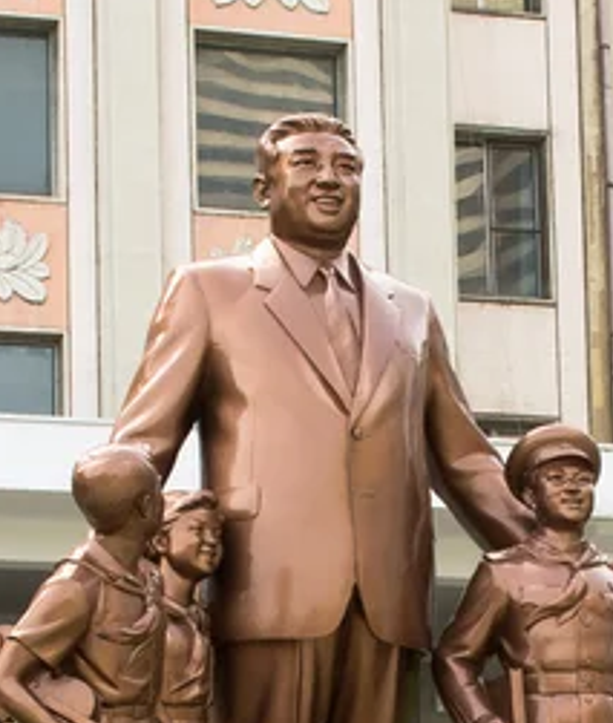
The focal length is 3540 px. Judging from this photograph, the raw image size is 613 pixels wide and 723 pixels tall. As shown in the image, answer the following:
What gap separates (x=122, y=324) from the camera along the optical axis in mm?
30912

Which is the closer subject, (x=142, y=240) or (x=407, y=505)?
(x=407, y=505)

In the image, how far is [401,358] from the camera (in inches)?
465

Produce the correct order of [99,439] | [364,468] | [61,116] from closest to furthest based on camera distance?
[364,468], [99,439], [61,116]

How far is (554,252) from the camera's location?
113 feet

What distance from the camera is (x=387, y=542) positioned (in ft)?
37.6

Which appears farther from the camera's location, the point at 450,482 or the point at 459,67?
the point at 459,67

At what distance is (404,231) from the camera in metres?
31.7

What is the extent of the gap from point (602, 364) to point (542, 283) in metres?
1.12

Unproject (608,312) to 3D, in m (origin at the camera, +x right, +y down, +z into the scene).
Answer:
(2.91, -0.47, 34.14)

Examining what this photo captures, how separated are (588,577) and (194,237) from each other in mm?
19814

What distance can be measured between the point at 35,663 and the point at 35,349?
20.0 m

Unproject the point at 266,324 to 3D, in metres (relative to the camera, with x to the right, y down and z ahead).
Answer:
(-0.13, -0.12, 11.70)

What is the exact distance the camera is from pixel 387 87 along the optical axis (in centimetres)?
3206

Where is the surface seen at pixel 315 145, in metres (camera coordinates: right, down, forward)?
(0.03, -0.72, 11.90)

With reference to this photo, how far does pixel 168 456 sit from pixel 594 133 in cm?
2334

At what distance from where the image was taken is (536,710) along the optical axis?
38.5 feet

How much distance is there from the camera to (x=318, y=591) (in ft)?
37.1

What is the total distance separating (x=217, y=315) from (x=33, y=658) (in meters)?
1.35

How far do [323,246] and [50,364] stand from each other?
761 inches

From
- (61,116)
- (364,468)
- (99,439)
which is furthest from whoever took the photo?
(61,116)

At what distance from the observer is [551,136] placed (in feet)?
114
